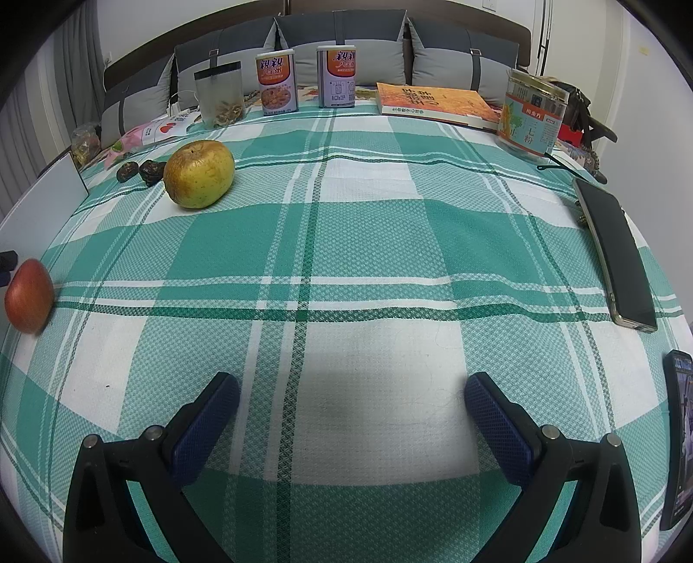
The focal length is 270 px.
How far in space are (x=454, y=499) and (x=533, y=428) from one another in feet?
0.150

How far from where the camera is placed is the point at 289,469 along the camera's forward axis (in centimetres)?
8.8

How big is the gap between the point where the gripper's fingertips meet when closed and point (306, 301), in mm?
42

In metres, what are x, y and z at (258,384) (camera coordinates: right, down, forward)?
(-0.041, 0.038, 0.109)

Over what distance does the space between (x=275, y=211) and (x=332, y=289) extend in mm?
85

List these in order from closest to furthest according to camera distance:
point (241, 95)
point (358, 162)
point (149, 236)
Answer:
1. point (149, 236)
2. point (358, 162)
3. point (241, 95)

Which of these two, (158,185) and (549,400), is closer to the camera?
(549,400)

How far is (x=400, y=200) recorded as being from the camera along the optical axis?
18.8 centimetres

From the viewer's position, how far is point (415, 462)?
0.089 m

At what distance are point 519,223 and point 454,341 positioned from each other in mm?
130

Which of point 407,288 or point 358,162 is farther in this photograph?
point 358,162

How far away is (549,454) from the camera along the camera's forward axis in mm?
49

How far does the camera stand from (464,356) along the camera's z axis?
0.379ft

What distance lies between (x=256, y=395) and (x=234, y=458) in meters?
0.031

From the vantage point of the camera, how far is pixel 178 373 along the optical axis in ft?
0.360

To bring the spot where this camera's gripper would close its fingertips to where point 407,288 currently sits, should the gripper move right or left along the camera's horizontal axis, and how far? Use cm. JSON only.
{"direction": "right", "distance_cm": 2.9}

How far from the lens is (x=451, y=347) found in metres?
0.118

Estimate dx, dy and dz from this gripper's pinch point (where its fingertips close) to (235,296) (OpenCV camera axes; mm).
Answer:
(-64, -37, 8)

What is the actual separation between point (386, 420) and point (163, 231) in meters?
0.213

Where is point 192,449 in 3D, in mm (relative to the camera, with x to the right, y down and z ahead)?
(-49, 48, 63)

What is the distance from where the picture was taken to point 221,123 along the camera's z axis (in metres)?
0.350

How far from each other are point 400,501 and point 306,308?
99mm

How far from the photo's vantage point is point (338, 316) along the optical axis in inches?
5.11

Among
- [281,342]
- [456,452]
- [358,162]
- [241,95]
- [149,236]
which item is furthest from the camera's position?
[241,95]

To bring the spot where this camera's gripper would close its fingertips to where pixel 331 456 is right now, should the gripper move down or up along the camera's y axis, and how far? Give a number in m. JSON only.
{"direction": "down", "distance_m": 0.026}

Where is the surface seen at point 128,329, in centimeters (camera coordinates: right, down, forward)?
(-13.8, 2.0, 12.3)

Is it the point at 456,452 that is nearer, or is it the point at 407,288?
the point at 456,452
